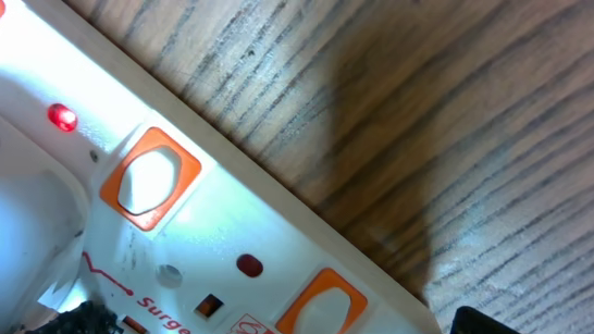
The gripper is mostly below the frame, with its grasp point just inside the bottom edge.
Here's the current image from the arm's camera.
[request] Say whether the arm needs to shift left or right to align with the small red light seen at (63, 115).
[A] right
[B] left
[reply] B
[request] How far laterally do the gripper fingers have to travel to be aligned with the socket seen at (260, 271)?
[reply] left by 5 mm
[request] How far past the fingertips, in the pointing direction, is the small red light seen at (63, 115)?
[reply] 7 mm
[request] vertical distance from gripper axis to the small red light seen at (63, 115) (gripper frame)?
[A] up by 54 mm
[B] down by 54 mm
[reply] A
